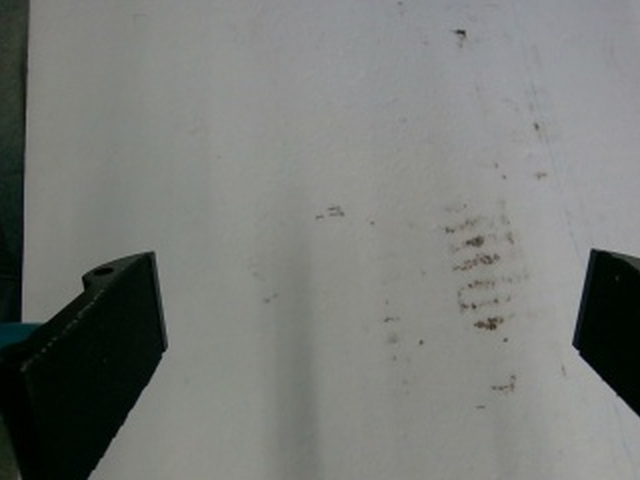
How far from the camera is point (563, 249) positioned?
0.815 feet

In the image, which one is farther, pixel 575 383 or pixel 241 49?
pixel 241 49

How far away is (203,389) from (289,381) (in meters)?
0.042

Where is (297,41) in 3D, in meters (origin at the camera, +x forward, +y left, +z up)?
(0.260, 0.014, 0.120)

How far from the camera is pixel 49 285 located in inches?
8.53

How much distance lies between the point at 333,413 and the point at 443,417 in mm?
57

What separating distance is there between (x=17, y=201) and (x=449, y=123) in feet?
1.014

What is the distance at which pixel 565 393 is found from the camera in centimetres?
23.1

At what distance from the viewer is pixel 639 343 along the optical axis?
0.268 feet

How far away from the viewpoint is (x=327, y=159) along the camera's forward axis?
24.6 cm

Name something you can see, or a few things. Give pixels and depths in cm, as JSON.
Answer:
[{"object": "white table sheet", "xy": [349, 151], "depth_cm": 24.8}]

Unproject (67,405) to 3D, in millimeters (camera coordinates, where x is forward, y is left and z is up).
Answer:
(65, 38, -25)

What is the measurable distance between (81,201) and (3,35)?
19.1 cm

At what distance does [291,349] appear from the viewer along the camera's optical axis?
222mm

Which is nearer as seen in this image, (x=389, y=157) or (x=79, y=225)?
(x=79, y=225)

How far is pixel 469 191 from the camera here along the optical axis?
25.0cm

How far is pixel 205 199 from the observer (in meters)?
0.234
